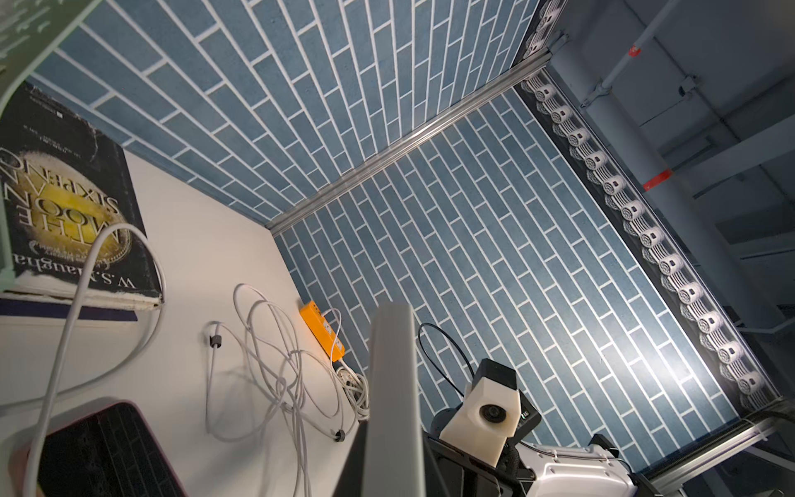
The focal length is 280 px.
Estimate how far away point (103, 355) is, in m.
0.24
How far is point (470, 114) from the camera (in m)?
0.82
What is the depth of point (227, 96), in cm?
43.6
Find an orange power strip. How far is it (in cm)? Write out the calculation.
Pixel: (316, 322)
Edge pixels: (305, 304), (341, 358)
Span in the image = √((341 − 305)² + (358 − 304)²) = 65 px
True span ≈ 15.9 cm
Distance from the camera = focal length × true span ÷ span in the image = 280 × 15.9 ÷ 65 = 68.5 cm
